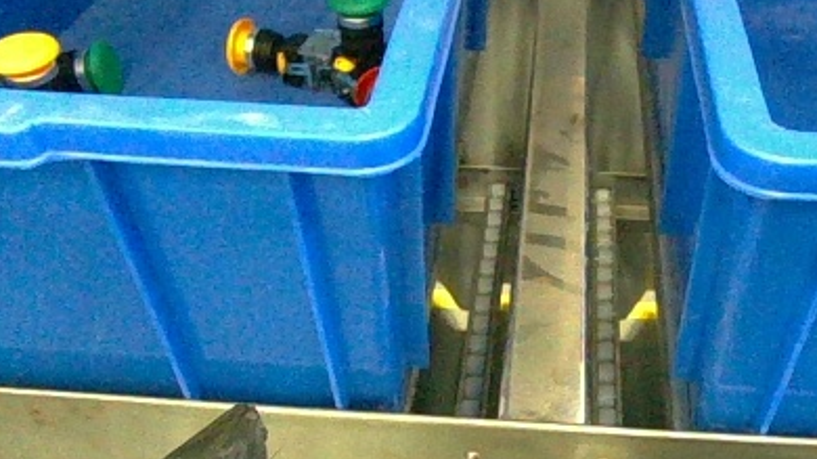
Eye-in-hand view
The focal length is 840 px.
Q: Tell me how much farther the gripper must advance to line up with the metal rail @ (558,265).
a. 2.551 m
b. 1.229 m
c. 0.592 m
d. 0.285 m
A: d
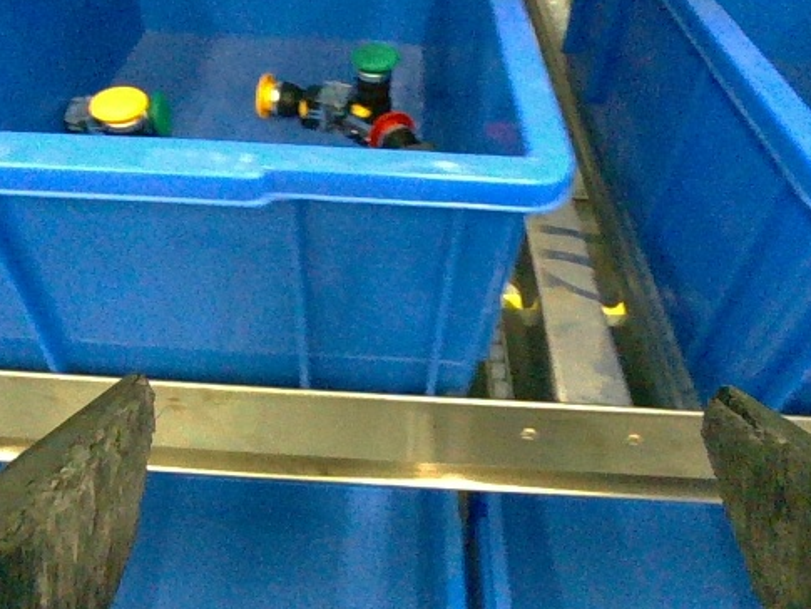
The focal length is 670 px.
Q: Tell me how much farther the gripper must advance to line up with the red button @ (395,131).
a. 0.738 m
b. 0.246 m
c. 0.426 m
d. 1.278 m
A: c
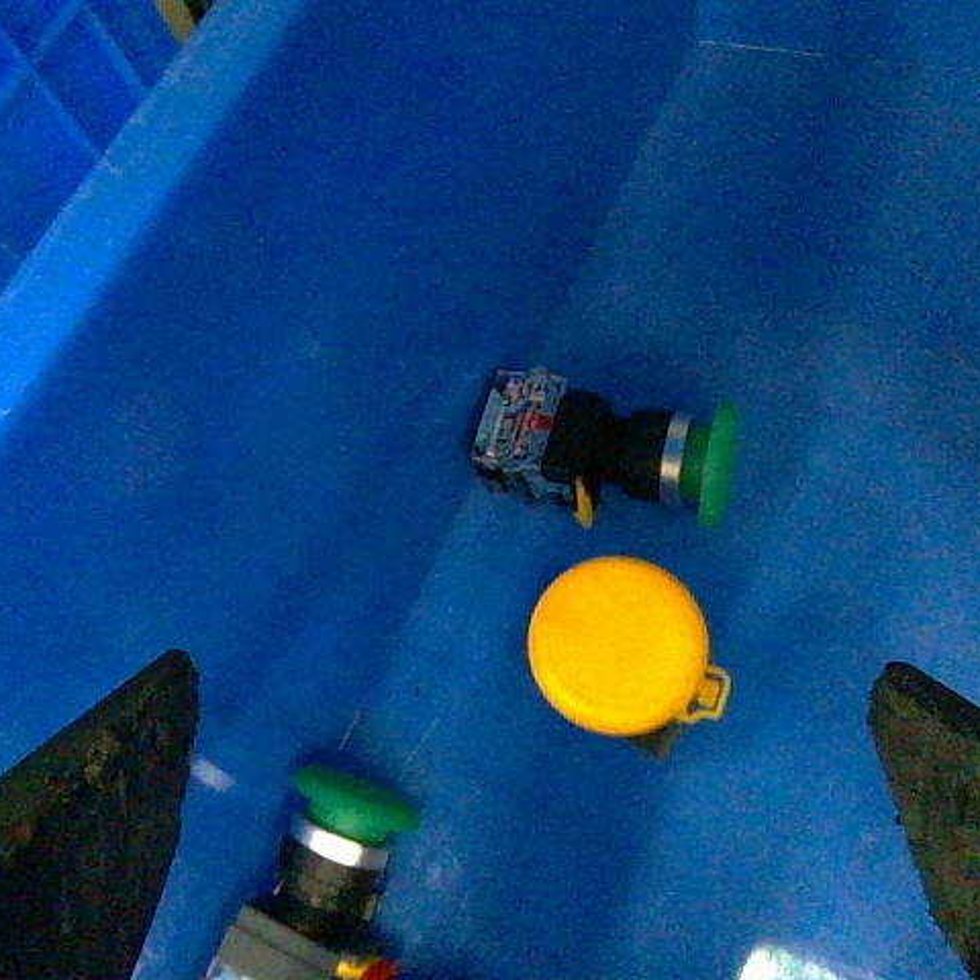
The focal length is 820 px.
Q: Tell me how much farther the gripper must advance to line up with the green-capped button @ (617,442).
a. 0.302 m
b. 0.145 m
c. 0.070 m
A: b
